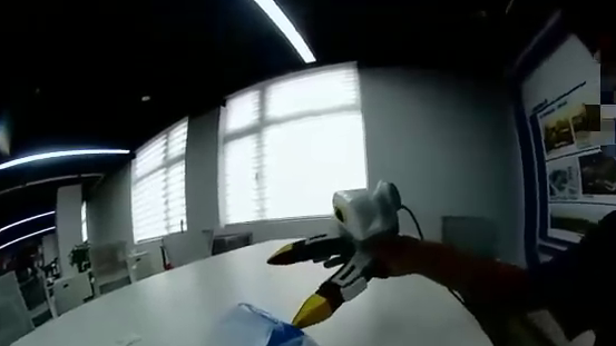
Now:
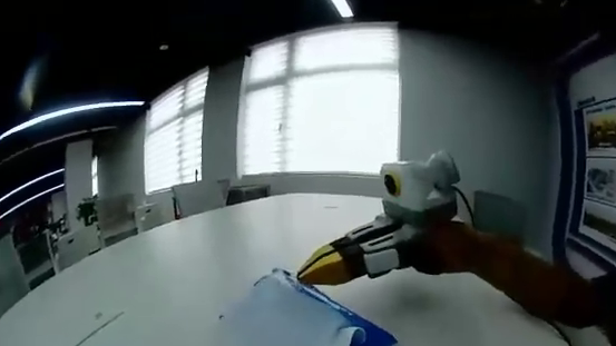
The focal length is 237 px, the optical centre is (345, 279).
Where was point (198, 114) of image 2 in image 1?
[181, 164]
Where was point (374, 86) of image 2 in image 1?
[340, 128]
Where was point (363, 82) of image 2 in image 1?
[330, 126]
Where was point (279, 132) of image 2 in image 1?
[256, 181]
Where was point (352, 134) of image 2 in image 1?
[324, 177]
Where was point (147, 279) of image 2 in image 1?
[154, 317]
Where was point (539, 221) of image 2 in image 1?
[510, 234]
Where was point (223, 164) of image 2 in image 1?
[206, 213]
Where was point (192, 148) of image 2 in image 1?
[176, 198]
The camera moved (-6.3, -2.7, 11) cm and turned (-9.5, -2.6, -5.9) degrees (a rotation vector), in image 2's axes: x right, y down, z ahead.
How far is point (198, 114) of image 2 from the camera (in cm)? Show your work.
Match in image 1: (181, 164)
Lens distortion: too large to triangulate
Depth by eye ~ 215.9 cm
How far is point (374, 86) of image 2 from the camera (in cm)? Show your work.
Match in image 1: (340, 128)
Lens distortion: too large to triangulate
Depth by eye ~ 164.1 cm
